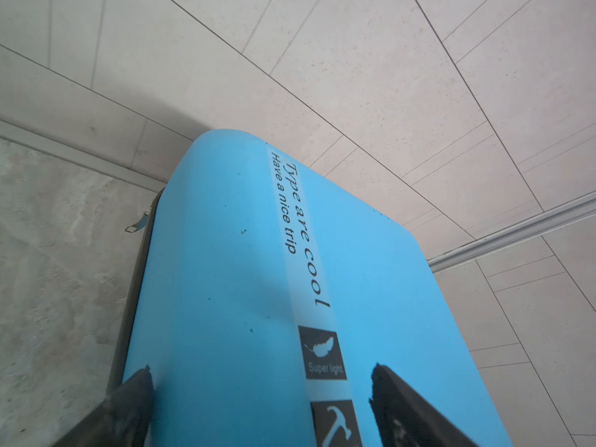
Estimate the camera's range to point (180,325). The camera is 9 cm from point (180,325).
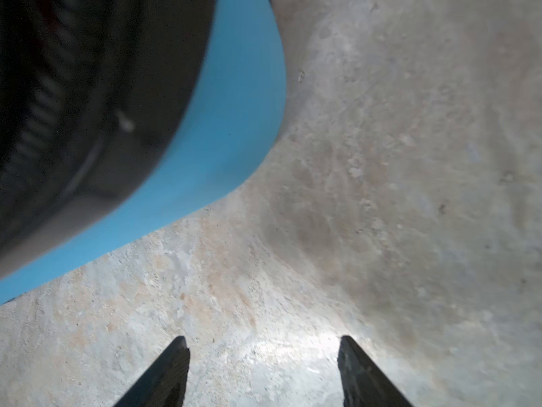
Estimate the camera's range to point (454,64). The camera is 10 cm from point (454,64).
